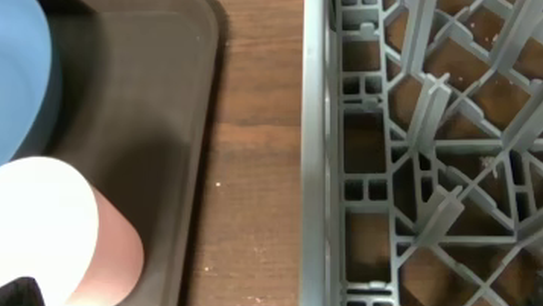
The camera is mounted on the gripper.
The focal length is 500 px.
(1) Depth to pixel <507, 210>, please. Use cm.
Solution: 26.7 cm.
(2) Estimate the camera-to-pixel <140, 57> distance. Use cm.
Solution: 35.6 cm.
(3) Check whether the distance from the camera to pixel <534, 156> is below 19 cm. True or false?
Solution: False.
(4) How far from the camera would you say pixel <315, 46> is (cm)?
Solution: 22.0 cm.
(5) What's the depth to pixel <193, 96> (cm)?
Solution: 33.8 cm.
